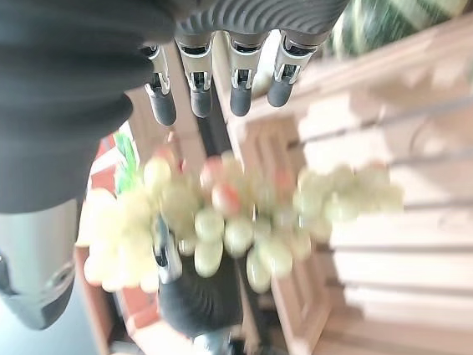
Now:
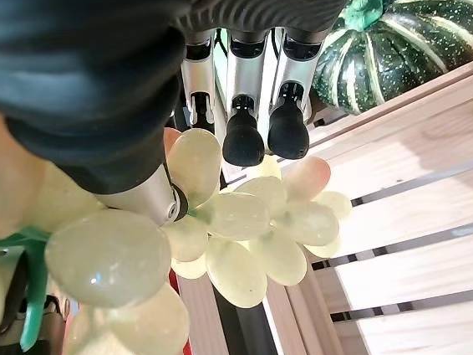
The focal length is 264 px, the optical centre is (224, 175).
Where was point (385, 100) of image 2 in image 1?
[367, 48]
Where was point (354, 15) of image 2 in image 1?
out of view
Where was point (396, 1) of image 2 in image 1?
out of view
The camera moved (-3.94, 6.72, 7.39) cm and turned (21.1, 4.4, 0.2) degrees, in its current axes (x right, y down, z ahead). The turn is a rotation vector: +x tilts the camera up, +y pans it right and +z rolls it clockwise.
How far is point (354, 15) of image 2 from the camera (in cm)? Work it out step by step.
In image 1: out of view, so can't triangulate
Depth by eye ≈ 34.0 cm
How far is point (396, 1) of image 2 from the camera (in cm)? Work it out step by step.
In image 1: out of view, so can't triangulate
Depth by eye ≈ 31.1 cm
